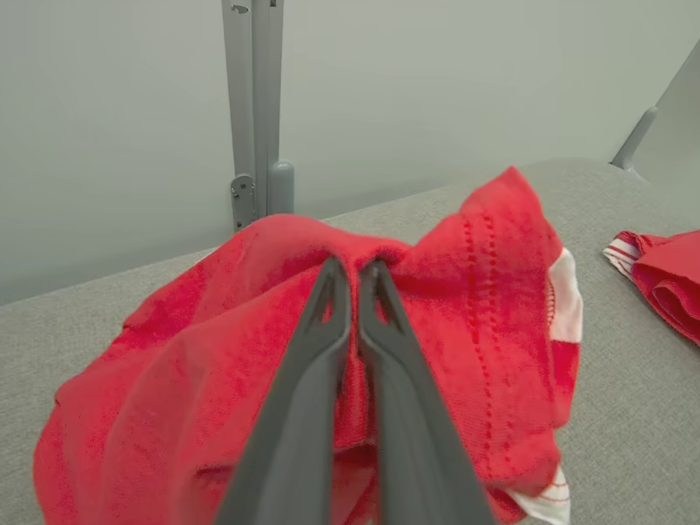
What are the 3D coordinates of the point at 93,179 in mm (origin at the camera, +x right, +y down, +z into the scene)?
(-326, -105, 520)

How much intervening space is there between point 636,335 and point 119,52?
56.9 centimetres

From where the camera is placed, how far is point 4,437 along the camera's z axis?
0.752ft

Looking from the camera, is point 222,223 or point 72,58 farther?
point 222,223

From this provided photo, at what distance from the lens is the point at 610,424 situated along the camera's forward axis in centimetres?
29.4

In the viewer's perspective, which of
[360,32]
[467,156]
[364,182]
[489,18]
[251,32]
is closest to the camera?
[251,32]

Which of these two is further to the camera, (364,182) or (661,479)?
(364,182)

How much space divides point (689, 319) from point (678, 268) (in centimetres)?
4.6

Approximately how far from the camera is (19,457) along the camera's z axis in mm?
223

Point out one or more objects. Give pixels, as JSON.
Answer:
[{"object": "garment", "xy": [474, 330]}]

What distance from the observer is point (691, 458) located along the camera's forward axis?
0.290 m

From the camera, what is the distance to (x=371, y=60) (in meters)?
0.598

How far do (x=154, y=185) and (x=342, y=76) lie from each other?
0.305m

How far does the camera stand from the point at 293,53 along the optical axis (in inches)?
21.16

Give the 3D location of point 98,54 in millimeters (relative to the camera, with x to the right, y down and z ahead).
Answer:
(-266, -221, 426)

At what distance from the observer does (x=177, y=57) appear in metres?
0.467

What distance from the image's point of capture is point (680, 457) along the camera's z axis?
289 mm

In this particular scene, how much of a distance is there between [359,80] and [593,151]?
76.7 cm
